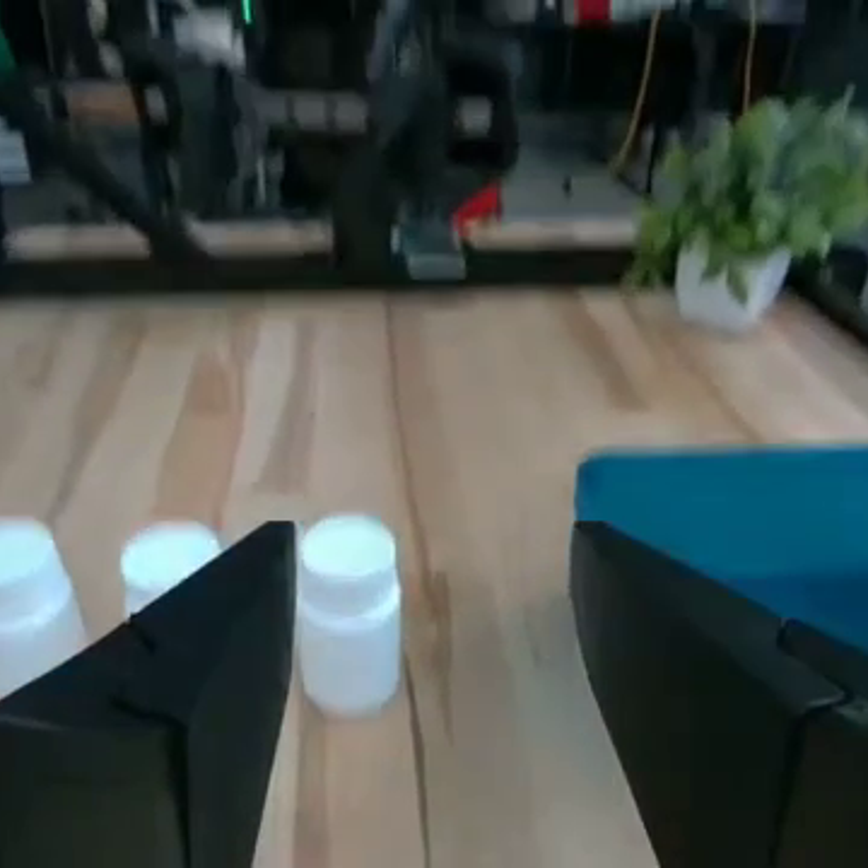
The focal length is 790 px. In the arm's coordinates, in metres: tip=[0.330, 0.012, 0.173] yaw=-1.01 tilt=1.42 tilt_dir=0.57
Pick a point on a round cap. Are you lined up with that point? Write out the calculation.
Round cap: pixel (345, 543)
Going straight down, the gripper lands: below the image
Error right in the image ≈ -0.029 m
Error up in the image ≈ 0.149 m
Image right, in the arm's axes = (cos(yaw), sin(yaw)) = (cos(-1.01), sin(-1.01)) = (0.532, -0.847)
Image up, in the arm's axes = (-sin(yaw), cos(yaw)) = (0.847, 0.532)
Move = error right × image right + error up × image up = -0.029 × (0.532, -0.847) + 0.149 × (0.847, 0.532) = (0.111, 0.104) m
Goal = tip + move = (0.330, 0.012) + (0.111, 0.104) = (0.441, 0.116) m
Distance to move = √(0.111² + 0.104²) = 0.152 m
Lined up (within 0.02 m)? 0.152 ≥ 0.02, so no
